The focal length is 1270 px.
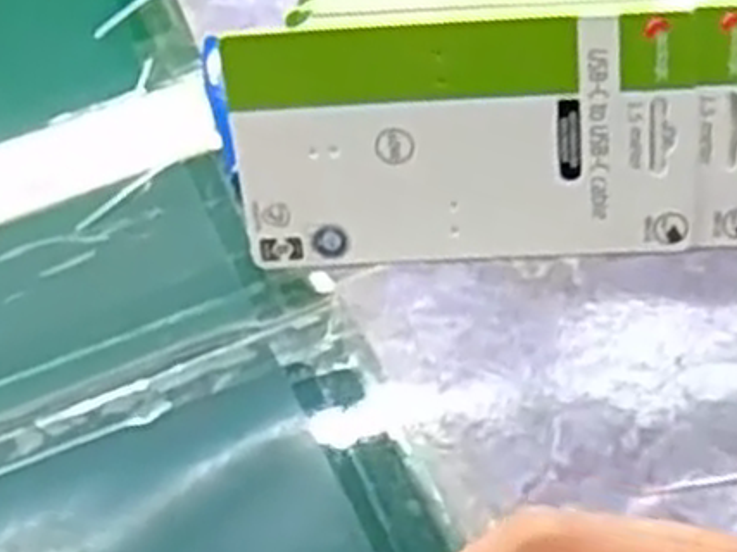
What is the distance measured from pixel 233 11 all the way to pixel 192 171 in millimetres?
119

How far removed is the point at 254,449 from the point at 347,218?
0.338ft

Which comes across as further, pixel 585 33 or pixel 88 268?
pixel 88 268

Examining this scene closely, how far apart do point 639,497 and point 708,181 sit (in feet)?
0.441

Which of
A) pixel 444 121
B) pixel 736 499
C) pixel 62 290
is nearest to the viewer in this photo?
pixel 736 499

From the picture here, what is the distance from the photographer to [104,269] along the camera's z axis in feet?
1.824

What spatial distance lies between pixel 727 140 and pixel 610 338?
0.299 feet

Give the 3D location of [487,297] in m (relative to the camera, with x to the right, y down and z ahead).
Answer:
(0.049, 0.009, 0.512)

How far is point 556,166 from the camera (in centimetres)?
50.0

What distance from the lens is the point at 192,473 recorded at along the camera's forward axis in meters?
0.483

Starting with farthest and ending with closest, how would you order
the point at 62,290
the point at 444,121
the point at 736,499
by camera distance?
the point at 62,290, the point at 444,121, the point at 736,499

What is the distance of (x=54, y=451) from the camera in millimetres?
500

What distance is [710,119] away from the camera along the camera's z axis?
0.485 m

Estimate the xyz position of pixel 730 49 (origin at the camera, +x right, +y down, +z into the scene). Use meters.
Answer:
(0.137, -0.086, 0.469)

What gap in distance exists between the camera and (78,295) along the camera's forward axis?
0.550 meters

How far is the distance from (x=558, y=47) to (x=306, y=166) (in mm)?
110

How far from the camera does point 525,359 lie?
19.21 inches

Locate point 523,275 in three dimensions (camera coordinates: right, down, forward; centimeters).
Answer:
(6.4, 0.0, 51.6)

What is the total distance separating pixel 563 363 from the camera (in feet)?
1.585

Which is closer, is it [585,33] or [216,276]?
[585,33]

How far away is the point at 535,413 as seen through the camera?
47.2 centimetres

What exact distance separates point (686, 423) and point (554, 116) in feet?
0.424

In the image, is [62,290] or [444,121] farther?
[62,290]
